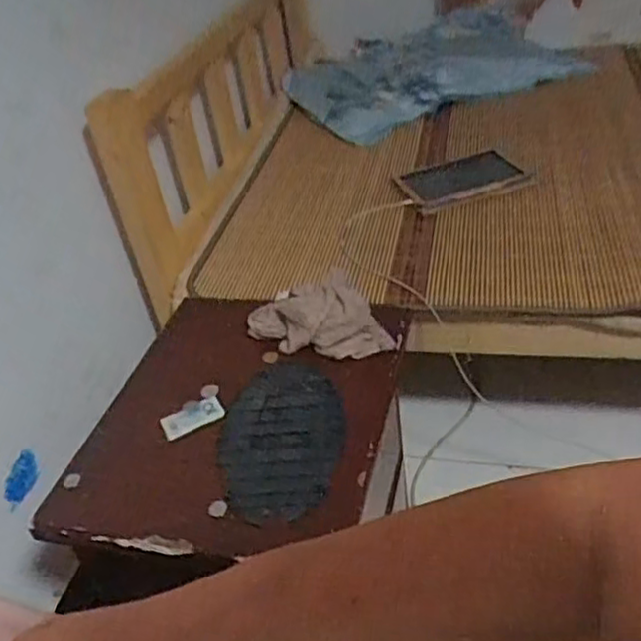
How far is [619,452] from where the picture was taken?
47.90 inches

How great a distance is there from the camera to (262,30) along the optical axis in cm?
165.0

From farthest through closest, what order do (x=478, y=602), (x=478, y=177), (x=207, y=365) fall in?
1. (x=478, y=177)
2. (x=207, y=365)
3. (x=478, y=602)

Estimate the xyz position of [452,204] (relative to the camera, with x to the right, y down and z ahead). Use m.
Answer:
(0.225, -0.196, 1.147)

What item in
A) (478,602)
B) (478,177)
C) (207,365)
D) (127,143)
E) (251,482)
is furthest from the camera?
(478,177)

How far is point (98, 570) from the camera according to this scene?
71.9 centimetres

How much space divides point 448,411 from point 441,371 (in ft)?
0.698

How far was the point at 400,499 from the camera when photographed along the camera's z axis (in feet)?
3.133

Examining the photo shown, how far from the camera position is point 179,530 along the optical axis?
0.639m

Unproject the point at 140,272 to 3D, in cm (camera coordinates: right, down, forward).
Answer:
(-29.8, -8.0, 111.8)

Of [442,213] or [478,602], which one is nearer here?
[478,602]

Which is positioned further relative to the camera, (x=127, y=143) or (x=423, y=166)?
(x=423, y=166)

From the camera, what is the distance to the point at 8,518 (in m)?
0.887

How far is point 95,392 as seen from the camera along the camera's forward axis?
1.078m

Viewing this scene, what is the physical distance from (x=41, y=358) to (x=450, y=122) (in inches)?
30.78

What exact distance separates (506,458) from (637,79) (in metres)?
0.751

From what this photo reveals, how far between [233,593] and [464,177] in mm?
1120

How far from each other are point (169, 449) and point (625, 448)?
86.9 cm

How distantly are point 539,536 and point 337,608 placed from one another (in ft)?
0.332

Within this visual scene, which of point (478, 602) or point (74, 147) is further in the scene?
point (74, 147)

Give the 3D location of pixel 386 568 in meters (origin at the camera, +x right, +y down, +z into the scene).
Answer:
(0.031, 0.117, 0.320)

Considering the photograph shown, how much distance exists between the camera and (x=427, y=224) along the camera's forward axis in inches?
44.88

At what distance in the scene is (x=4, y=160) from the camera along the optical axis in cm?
94.8
